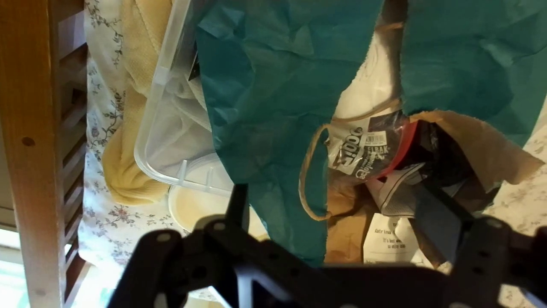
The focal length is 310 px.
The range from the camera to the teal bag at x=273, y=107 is 306 millimetres.
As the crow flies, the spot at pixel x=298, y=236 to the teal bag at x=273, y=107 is 139 millimetres.
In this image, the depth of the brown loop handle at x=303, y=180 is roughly 316 millimetres.
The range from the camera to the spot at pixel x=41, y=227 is 559 millimetres.
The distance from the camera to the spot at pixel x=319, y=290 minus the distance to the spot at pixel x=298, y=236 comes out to -260 millimetres.
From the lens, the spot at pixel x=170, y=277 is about 97 millimetres away.
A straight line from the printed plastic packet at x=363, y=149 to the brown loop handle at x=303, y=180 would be 83 millimetres long.
